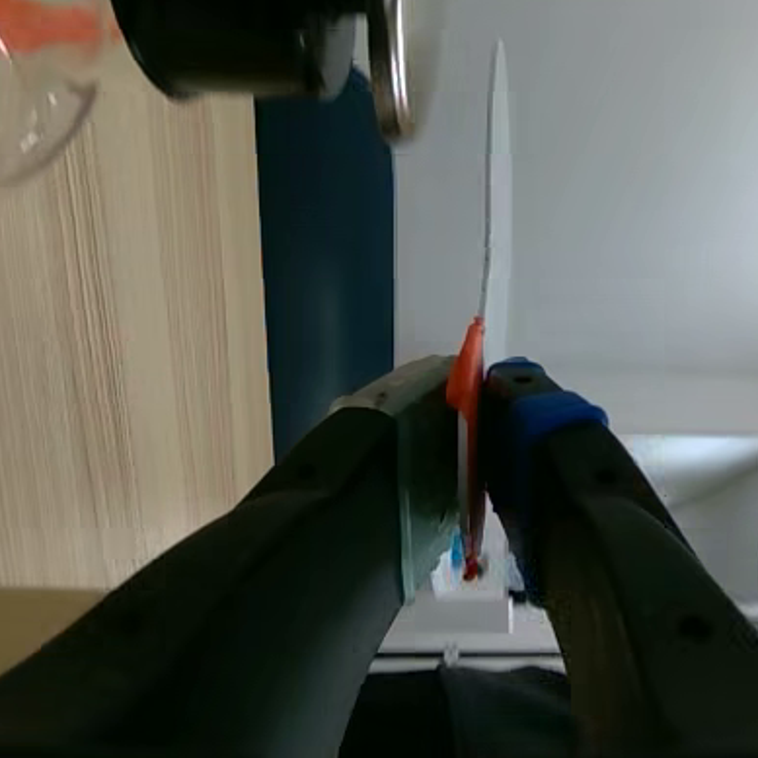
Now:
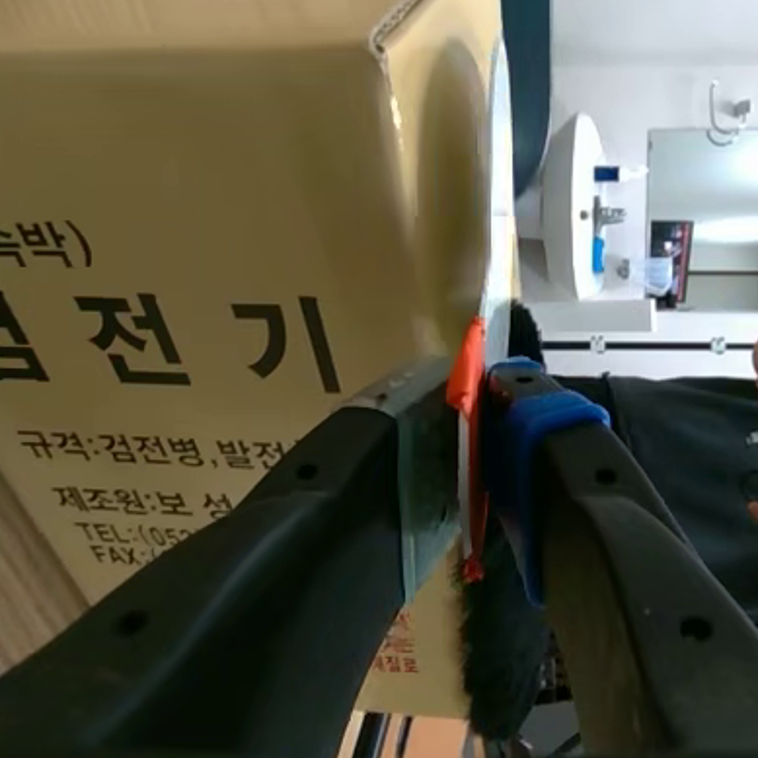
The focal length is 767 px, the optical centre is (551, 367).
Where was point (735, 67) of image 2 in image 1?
[588, 375]
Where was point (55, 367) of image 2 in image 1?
out of view
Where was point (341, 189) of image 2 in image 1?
out of view
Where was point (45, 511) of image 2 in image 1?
out of view
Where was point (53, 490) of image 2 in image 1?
out of view
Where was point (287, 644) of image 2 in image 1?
on the gripper
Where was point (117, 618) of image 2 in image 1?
on the gripper
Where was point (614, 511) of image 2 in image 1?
on the gripper
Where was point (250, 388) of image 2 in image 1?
out of view
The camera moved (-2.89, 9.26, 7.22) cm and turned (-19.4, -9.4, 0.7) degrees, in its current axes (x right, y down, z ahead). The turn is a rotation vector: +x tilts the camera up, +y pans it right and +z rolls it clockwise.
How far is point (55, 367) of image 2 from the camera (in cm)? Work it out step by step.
Same point in image 1: out of view, so can't triangulate
Estimated depth ~ 13.7 cm
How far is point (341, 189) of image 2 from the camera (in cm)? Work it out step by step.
Same point in image 1: out of view, so can't triangulate
Estimated depth ~ 11.1 cm
